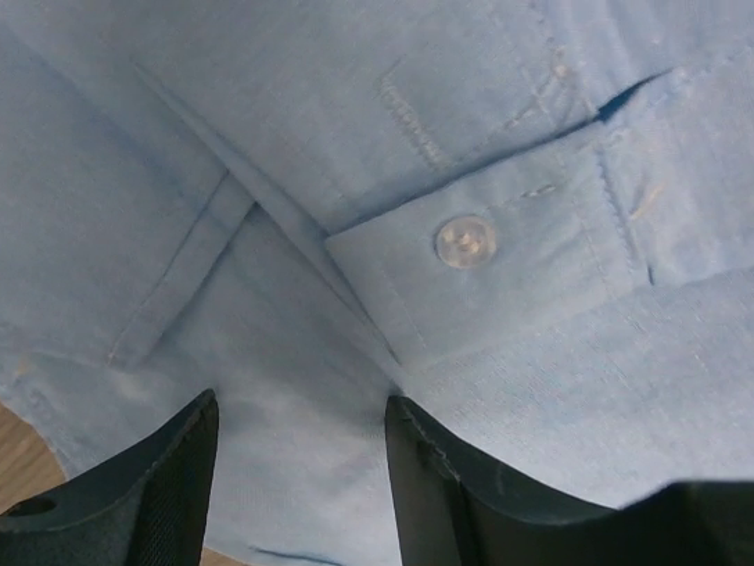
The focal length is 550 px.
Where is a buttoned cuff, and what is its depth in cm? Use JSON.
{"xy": [512, 264], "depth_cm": 11.8}
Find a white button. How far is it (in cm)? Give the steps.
Location: (466, 240)
Opposite edges: (435, 242), (495, 242)
Size in pixels = 495 - 435 = 60 px
Real size ≈ 1.3 cm
Distance from the camera = focal length * real size / size in pixels = 550 * 1.3 / 60 = 11.9 cm
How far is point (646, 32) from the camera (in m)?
0.092
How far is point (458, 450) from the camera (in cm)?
10.1
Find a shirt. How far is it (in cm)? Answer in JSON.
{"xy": [290, 167], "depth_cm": 11.4}
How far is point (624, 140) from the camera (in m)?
0.102
